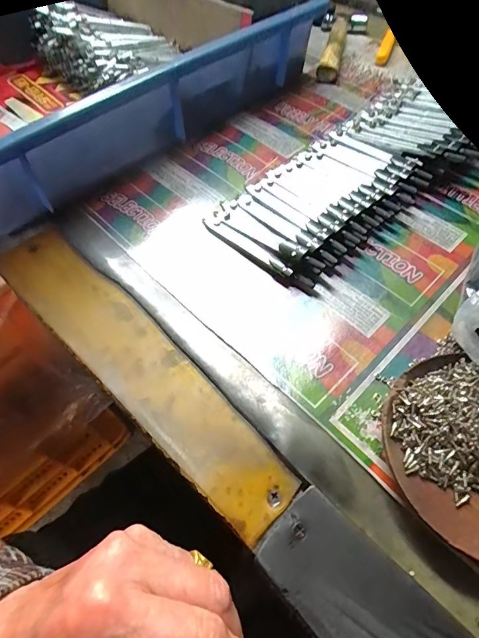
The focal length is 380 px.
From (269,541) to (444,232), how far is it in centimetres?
27.6

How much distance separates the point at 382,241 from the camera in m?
0.315

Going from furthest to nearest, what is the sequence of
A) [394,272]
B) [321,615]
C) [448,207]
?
[448,207] → [394,272] → [321,615]

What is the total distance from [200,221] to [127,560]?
0.833 ft

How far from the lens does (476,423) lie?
8.34 inches

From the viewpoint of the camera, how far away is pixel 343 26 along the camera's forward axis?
0.493 meters

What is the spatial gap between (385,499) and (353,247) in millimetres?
185

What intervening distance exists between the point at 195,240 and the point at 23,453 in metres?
0.502

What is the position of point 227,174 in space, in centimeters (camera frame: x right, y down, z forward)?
(-1.1, -13.8, 36.1)

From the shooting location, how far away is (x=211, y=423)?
236 mm

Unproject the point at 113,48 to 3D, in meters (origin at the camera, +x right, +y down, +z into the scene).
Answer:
(-0.132, -0.283, 0.394)

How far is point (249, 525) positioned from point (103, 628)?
0.096 meters

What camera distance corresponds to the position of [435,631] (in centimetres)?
17.5

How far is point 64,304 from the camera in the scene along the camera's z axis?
28.9 centimetres

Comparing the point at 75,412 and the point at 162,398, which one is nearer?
the point at 162,398

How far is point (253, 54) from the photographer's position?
376mm

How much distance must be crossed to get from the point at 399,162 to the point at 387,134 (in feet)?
0.123

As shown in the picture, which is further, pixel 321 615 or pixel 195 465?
pixel 195 465

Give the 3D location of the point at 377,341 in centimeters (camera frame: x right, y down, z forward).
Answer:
(9.7, 1.6, 26.8)

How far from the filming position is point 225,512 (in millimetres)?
213

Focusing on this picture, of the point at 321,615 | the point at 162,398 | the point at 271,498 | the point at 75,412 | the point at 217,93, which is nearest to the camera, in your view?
the point at 321,615

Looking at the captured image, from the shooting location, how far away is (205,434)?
9.14 inches
